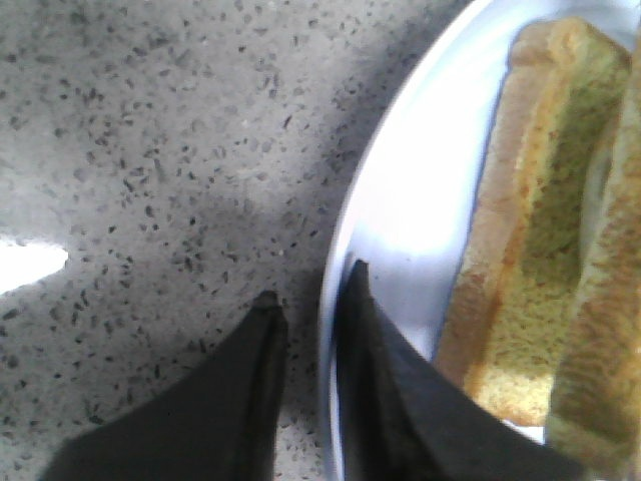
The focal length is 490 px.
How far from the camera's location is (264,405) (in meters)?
0.10

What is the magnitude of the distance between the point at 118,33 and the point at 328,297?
83mm

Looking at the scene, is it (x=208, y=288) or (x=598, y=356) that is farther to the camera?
(x=208, y=288)

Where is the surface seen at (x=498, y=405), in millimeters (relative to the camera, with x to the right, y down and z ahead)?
(52, 55, 146)

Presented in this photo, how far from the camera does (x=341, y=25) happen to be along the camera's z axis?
0.14 metres

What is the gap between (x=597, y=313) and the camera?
0.11m

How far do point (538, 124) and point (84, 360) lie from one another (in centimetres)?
13.6

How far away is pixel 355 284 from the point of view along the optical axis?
0.12m

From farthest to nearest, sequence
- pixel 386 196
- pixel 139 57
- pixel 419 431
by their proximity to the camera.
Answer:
pixel 386 196 → pixel 139 57 → pixel 419 431

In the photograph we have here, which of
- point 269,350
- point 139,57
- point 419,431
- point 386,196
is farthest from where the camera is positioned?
point 386,196

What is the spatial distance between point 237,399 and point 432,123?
0.336 ft

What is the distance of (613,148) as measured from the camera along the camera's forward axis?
125mm

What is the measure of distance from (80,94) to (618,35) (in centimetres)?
16.8

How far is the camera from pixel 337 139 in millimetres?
145

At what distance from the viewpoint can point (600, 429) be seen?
0.10 m

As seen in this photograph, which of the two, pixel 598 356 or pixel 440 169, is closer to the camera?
pixel 598 356

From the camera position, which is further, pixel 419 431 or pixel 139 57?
pixel 139 57

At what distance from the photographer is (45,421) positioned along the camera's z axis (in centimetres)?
12.3

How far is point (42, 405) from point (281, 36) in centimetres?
11.3

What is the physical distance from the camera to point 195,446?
0.06 meters

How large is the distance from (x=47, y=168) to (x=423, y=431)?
4.06 inches

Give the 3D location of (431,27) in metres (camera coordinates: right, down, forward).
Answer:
(0.034, -0.059, 0.153)

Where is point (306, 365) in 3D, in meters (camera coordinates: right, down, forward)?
(-0.004, 0.044, 0.147)
